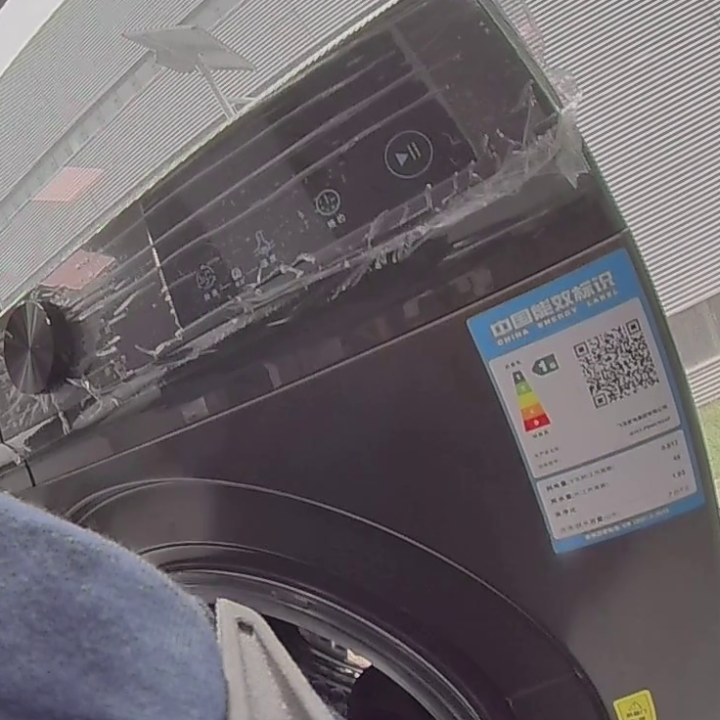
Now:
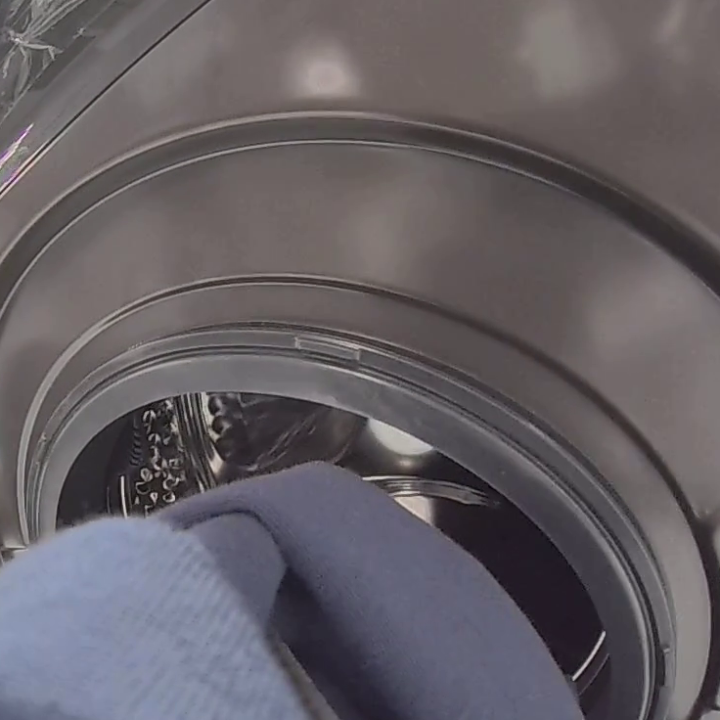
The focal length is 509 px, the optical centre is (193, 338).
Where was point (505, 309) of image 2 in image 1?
[390, 596]
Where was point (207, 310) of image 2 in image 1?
[223, 562]
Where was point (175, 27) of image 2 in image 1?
[200, 415]
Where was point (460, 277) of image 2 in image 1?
[365, 578]
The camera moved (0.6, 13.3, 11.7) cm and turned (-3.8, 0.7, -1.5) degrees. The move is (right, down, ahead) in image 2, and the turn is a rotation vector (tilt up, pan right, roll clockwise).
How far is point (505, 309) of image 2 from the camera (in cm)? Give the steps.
Match in image 1: (390, 596)
Lens distortion: too large to triangulate
Depth by eye ≈ 13.7 cm
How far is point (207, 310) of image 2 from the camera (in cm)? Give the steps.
Match in image 1: (223, 562)
Lens distortion: too large to triangulate
Depth by eye ≈ 19.8 cm
